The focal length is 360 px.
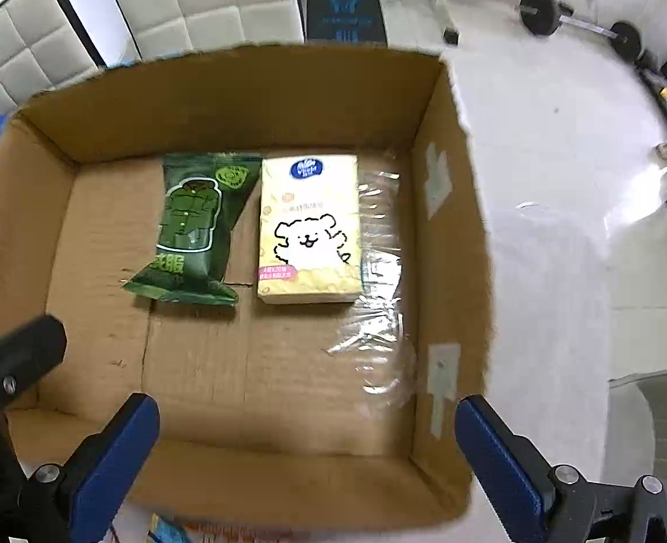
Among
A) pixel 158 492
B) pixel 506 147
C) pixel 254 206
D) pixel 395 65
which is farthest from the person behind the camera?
pixel 506 147

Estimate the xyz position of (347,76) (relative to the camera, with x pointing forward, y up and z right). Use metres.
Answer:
(0.193, 0.118, 0.010)

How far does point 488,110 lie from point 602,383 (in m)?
1.205

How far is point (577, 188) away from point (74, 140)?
4.685 ft

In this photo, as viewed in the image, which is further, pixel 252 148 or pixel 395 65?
pixel 252 148

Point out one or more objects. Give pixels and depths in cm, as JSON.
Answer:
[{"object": "open cardboard box", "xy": [37, 226], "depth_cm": 22.2}, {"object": "yellow tissue pack", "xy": [309, 232], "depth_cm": 19.5}, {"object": "green snack bag", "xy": [193, 232], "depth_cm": 20.3}]

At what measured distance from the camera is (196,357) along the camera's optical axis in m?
0.223

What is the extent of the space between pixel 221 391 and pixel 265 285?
0.278 feet

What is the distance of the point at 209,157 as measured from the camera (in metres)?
0.232

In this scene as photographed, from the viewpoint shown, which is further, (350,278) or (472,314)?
(350,278)

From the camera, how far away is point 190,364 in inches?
8.74

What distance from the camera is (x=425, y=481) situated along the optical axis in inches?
6.47

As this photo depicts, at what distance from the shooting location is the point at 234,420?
213 millimetres

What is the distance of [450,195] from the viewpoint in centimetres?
18.2

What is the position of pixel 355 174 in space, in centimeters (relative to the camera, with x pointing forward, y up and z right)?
(20.5, 5.7, 1.3)

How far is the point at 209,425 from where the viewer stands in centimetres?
21.2

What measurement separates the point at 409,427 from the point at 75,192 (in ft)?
1.102

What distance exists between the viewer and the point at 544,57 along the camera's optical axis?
126.9cm
